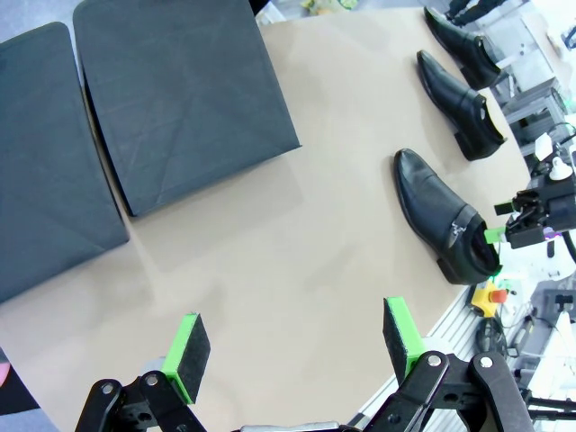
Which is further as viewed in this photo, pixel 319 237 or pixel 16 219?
pixel 319 237

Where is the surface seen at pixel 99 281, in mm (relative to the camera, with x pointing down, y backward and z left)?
(68, -323, 218)

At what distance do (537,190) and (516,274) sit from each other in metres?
0.483

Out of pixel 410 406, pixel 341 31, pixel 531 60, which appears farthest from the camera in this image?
pixel 531 60

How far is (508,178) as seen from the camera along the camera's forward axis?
2.416ft

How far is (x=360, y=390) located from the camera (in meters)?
0.441

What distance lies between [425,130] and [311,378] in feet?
1.649

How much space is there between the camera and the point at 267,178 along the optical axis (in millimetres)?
436

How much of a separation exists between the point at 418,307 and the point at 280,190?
1.012ft

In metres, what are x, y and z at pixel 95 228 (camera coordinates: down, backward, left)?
(0.007, -0.275, 0.187)

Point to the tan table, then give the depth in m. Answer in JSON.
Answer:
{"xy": [297, 226], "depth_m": 0.443}

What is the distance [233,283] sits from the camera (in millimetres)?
392

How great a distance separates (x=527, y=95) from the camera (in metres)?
1.985

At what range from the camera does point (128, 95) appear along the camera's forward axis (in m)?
0.287

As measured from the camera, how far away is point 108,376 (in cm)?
30.6

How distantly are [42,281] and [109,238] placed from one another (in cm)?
8.3

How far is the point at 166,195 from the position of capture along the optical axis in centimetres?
31.6

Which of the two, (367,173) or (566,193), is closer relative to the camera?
(566,193)
